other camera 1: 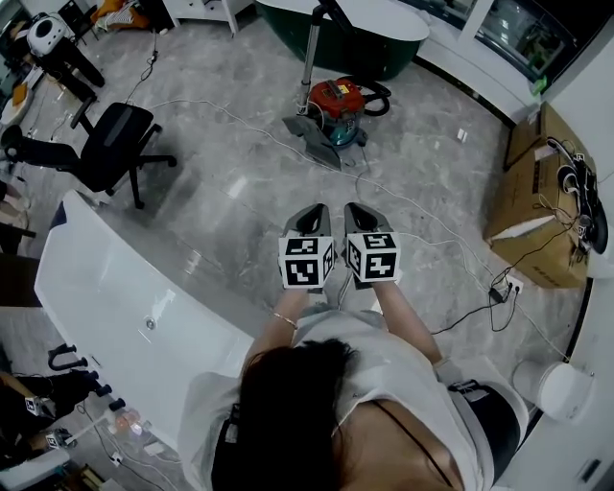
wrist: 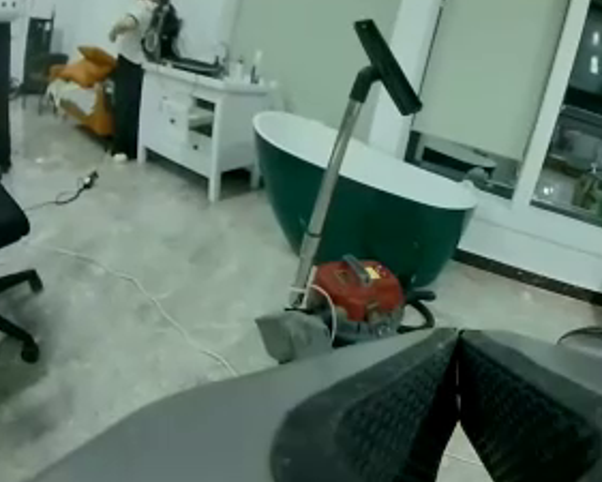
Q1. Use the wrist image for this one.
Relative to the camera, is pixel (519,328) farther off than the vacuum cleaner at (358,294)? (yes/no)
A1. Yes.

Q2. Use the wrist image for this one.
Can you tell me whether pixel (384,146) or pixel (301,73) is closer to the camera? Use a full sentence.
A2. For pixel (384,146) versus pixel (301,73), closer to the camera is pixel (384,146).

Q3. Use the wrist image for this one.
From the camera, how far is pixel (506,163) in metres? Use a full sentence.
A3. The distance from the camera to pixel (506,163) is 1.8 m.

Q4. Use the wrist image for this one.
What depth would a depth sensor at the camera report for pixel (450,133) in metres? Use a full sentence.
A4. In camera coordinates, pixel (450,133) has a depth of 1.8 m.

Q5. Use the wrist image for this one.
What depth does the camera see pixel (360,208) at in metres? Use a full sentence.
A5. The estimated depth of pixel (360,208) from the camera is 1.5 m.

